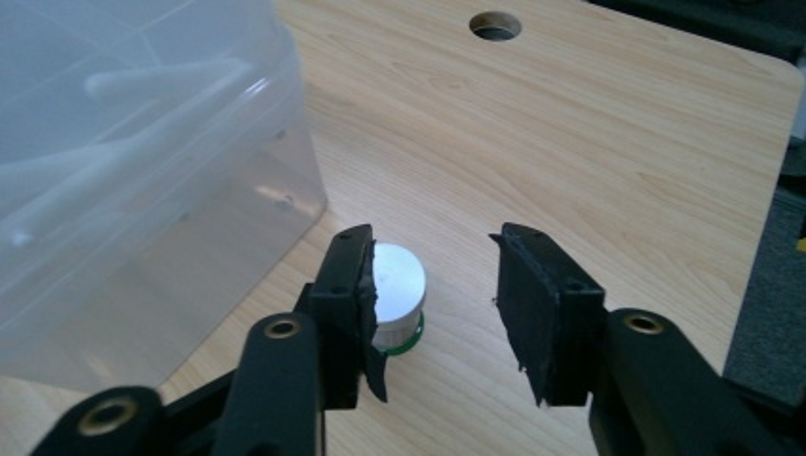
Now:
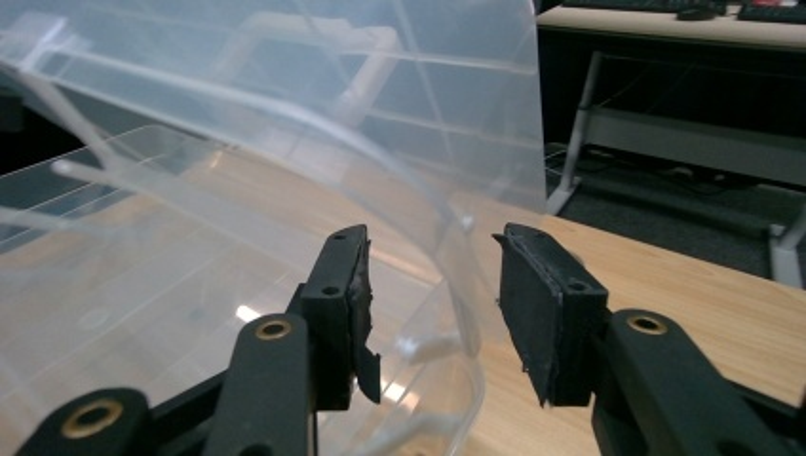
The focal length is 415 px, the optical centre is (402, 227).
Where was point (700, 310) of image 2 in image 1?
[634, 75]
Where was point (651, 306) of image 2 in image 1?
[579, 70]
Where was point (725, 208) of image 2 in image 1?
[762, 20]
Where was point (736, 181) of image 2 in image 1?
out of view
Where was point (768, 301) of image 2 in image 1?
[717, 65]
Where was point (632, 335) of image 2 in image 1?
on the gripper
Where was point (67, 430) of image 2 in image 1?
on the gripper
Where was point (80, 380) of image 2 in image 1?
out of view
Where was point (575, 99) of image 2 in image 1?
out of view
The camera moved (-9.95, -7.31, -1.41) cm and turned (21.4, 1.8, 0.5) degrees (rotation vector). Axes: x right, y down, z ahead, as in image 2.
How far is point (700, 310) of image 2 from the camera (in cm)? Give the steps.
Same point in image 1: (634, 75)
Lens distortion: small
With the camera's turn undone = (634, 75) rotated by (-21.4, -1.8, -0.5) degrees = (603, 236)
Disparity in x = 603 - 700 = -97 px
Pixels from centre = 603 - 402 = 201 px
Depth = (focal length · move right - pixels from centre · move ahead) / disparity = (415 · (-9.95) - 201 · (-1.41)) / (-97) = (-4129.25 - (-283.41)) / (-97) = -3845.84 / (-97) = 39.6 cm
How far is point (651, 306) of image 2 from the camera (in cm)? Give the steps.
Same point in image 1: (579, 70)
Lens distortion: small
With the camera's turn undone = (579, 70) rotated by (-21.4, -1.8, -0.5) degrees = (552, 231)
Disparity in x = 552 - 651 = -99 px
Pixels from centre = 552 - 402 = 150 px
Depth = (focal length · move right - pixels from centre · move ahead) / disparity = (415 · (-9.95) - 150 · (-1.41)) / (-99) = (-4129.25 - (-211.5)) / (-99) = -3917.75 / (-99) = 39.6 cm
